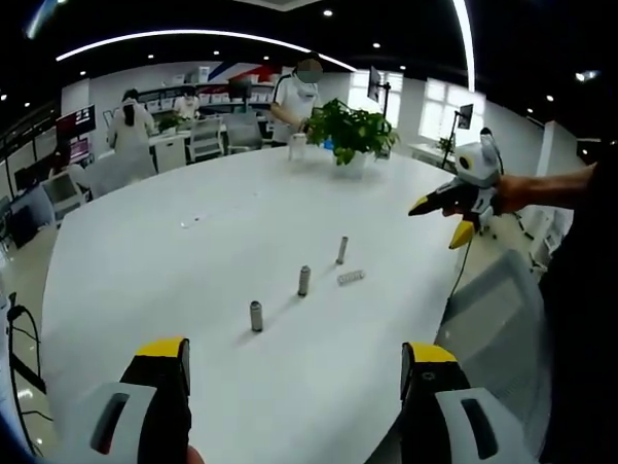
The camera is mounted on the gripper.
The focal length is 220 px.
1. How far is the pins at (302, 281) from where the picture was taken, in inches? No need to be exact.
Roughly 13 in.
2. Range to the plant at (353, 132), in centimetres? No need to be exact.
Roughly 77 cm.
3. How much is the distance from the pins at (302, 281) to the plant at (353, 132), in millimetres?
About 666 mm, straight-line.
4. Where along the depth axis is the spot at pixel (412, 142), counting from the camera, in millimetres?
The camera is 4803 mm from the spot at pixel (412, 142).
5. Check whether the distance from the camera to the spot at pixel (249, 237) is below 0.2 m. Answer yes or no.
No
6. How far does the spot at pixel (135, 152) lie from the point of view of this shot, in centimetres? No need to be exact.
Depth: 93 cm.
